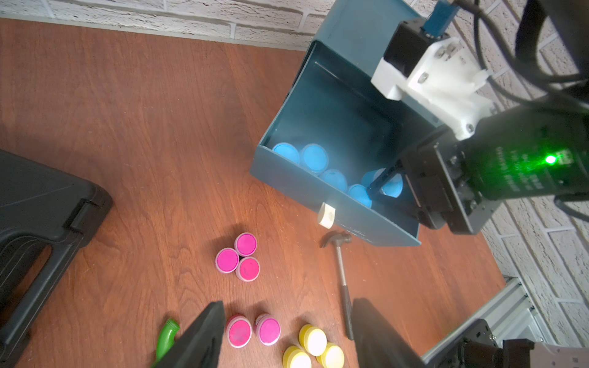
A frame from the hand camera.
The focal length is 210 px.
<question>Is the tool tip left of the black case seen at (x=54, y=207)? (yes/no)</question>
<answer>No</answer>
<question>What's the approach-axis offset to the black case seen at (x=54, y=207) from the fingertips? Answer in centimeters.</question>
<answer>Approximately 13.1 cm.</answer>
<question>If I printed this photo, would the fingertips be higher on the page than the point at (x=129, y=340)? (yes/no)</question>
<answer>Yes.</answer>
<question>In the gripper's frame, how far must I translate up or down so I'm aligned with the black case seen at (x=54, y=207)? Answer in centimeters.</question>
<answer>Down: 3.1 cm.</answer>
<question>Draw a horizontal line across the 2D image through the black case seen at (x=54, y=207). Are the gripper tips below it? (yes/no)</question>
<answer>Yes.</answer>
